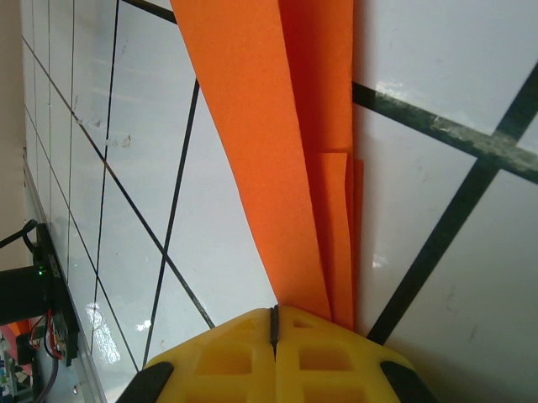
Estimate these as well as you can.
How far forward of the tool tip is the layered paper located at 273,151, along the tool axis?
1.9 cm or so.
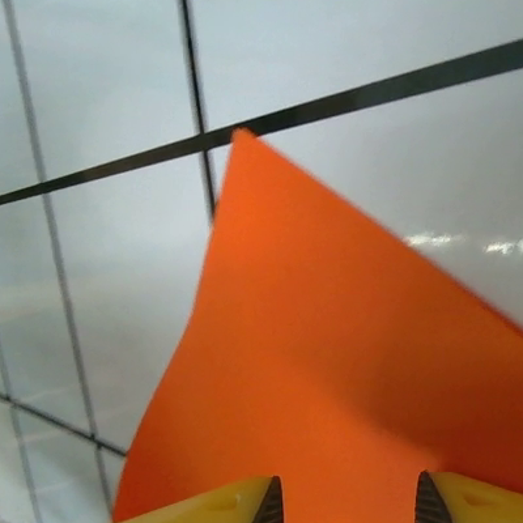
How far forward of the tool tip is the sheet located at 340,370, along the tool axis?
2.5 cm or so.
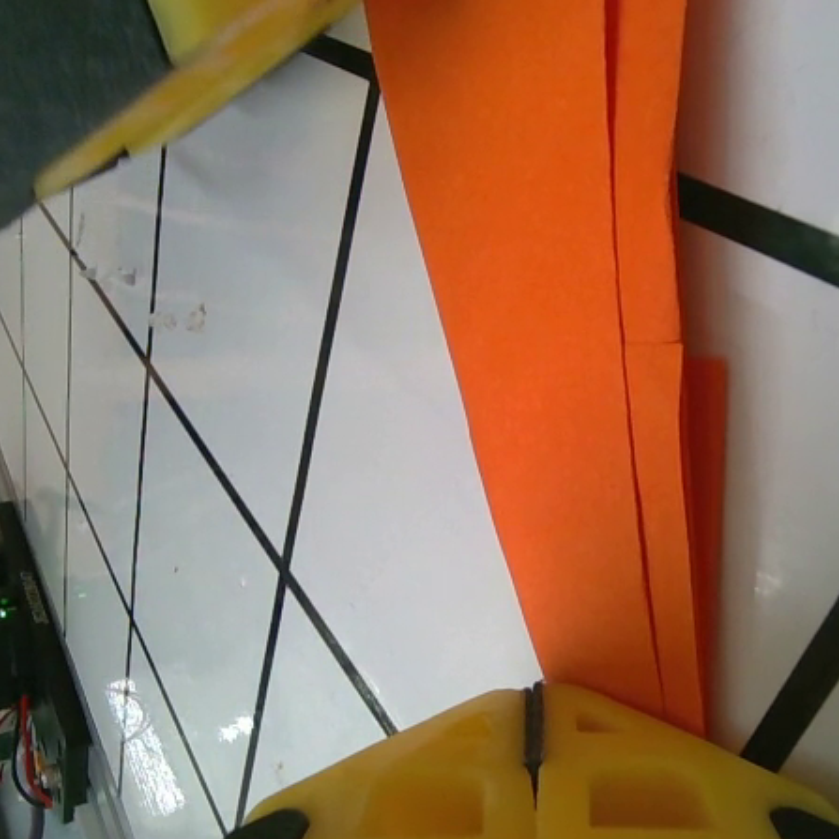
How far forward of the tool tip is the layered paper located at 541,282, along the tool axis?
2.1 cm or so.
